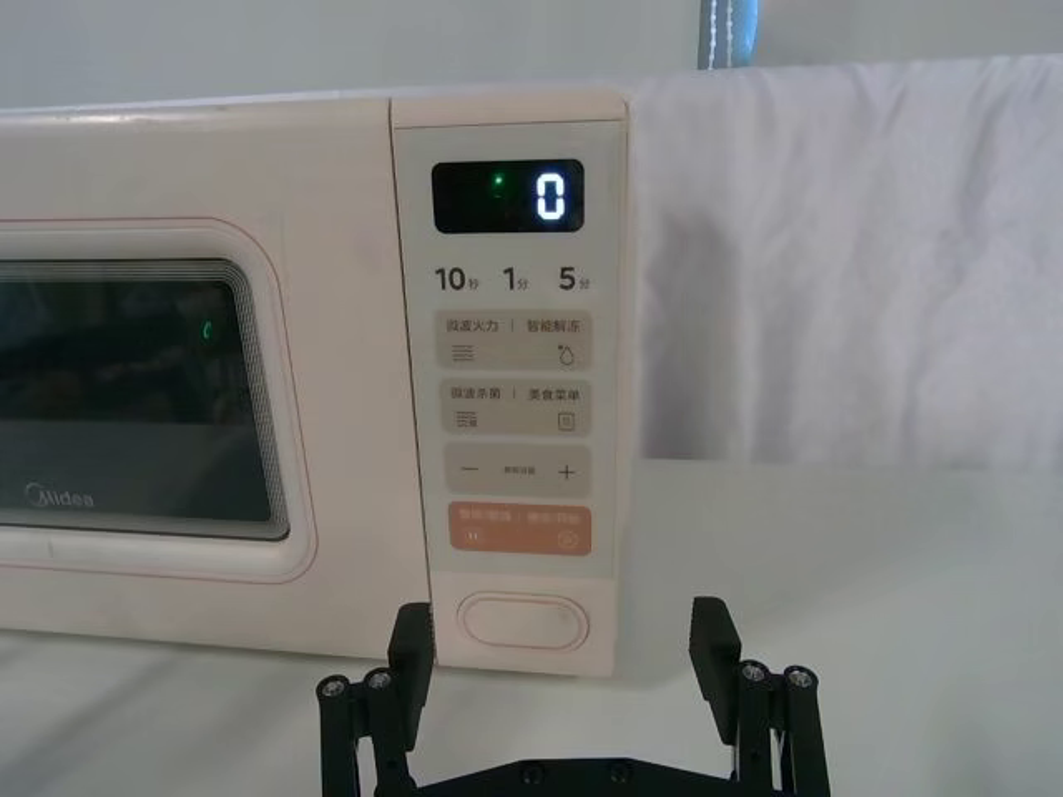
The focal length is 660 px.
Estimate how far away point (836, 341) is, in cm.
56.7
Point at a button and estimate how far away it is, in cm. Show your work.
Position in the image: (522, 620)
Edges: (458, 617), (587, 625)
Span in the image = √((587 - 458)² + (625 - 617)²) = 129 px
Physical span ≈ 5.6 cm
Depth = focal length · physical span / span in the image = 660 · 5.6 / 129 = 28.7 cm
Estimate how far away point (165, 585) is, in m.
0.30
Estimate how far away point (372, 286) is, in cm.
24.2
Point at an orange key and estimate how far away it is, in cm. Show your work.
Position in the image: (519, 528)
Edges: (448, 526), (589, 531)
Span in the image = √((589 - 448)² + (531 - 526)²) = 141 px
Physical span ≈ 5.8 cm
Depth = focal length · physical span / span in the image = 660 · 5.8 / 141 = 27.1 cm
